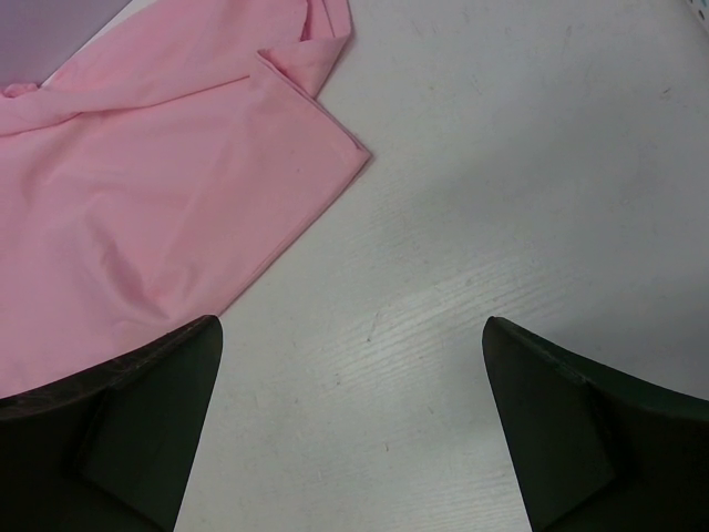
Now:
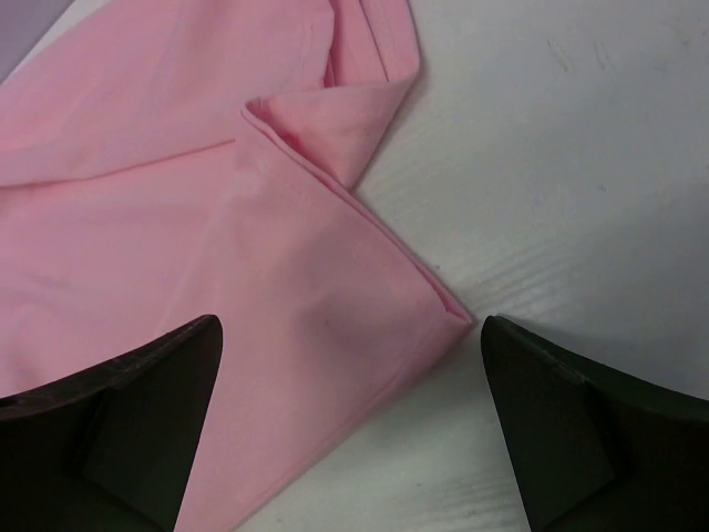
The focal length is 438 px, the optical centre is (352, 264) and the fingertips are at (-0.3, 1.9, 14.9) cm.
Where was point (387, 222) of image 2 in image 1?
[332, 113]
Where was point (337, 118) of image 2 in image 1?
[306, 57]
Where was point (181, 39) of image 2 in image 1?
[215, 18]
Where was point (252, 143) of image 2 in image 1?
[260, 72]
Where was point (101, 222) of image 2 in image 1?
[157, 132]
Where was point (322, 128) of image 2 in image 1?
[299, 63]
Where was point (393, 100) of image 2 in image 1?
[336, 48]
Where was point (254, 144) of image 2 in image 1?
[261, 73]
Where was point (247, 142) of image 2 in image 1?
[257, 72]
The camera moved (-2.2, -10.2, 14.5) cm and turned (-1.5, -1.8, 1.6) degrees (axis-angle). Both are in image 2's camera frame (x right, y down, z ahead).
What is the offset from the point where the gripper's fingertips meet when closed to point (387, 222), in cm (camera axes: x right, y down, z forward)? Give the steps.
Same point in image 1: (332, 113)
Lens distortion: small
With the camera's turn undone = (332, 113) rotated by (1.5, 1.8, -1.6) degrees = (341, 101)
Shift in y = 101 - 222 = -121 px
Pixels from centre = 101 - 264 = -163 px
Depth = (focal length * move down - pixels from centre * move ahead) / shift = (438 * (-10.2) - (-163) * 14.5) / (-121) = (-4467.6 - (-2363.5)) / (-121) = -2104.1 / (-121) = 17.4 cm
Right of the camera = (x - centre x) * depth / focal length = (387 - 352) * 17.4 / 438 = 1.4 cm
Down from the camera = (y - centre y) * depth / focal length = (222 - 264) * 17.4 / 438 = -1.7 cm
From the fingertips = (right, down, depth) - fingertips = (1.4, -1.7, 17.4) - (-0.3, 1.9, 14.9) = (1.7, -3.6, 2.5) cm
Between the fingers? no
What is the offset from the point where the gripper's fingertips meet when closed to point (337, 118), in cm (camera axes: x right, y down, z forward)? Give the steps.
Same point in image 1: (306, 57)
Lens distortion: small
With the camera's turn undone = (306, 57) rotated by (1.5, 1.8, -1.6) degrees = (313, 45)
Shift in y = 45 - 118 = -73 px
Pixels from centre = 45 - 264 = -219 px
Depth = (focal length * move down - pixels from centre * move ahead) / shift = (438 * (-10.2) - (-219) * 14.5) / (-73) = (-4467.6 - (-3175.5)) / (-73) = -1292.1 / (-73) = 17.7 cm
Right of the camera = (x - centre x) * depth / focal length = (337 - 352) * 17.7 / 438 = -0.6 cm
Down from the camera = (y - centre y) * depth / focal length = (118 - 264) * 17.7 / 438 = -5.9 cm
From the fingertips = (right, down, depth) - fingertips = (-0.6, -5.9, 17.7) - (-0.3, 1.9, 14.9) = (-0.3, -7.8, 2.8) cm
Between the fingers? no
